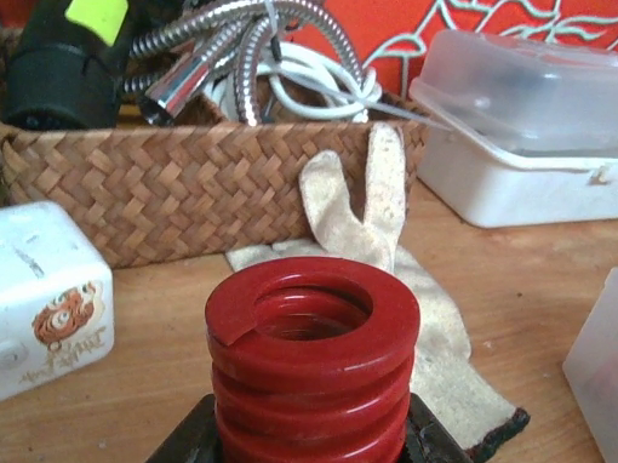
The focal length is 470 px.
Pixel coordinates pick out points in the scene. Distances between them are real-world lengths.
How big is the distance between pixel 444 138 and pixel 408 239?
0.11 metres

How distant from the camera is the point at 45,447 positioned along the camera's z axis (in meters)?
0.18

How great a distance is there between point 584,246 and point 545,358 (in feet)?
0.61

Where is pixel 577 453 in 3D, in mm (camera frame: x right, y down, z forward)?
(136, 113, 233)

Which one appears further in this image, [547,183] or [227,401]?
[547,183]

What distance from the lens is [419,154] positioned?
333 mm

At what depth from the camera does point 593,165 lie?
1.324 ft

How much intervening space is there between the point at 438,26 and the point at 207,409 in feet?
1.66

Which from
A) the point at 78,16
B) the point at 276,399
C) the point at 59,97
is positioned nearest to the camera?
the point at 276,399

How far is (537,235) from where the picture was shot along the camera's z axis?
425 mm

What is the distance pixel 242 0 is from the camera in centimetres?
28.6

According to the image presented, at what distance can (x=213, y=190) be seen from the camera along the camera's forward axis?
0.26 m

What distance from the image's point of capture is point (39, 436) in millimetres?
183

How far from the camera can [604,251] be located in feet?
1.41

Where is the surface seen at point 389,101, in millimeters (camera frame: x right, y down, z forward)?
(61, -99, 363)

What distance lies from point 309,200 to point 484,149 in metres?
0.17

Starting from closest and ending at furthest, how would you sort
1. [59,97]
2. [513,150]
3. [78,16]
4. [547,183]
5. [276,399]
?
[276,399]
[59,97]
[78,16]
[513,150]
[547,183]

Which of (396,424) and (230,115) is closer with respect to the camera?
(396,424)

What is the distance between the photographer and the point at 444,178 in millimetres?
429

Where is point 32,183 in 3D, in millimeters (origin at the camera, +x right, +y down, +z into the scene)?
(-127, -22, 217)

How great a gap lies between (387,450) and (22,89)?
224 millimetres

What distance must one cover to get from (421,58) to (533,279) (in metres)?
0.27

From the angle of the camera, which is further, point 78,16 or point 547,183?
point 547,183
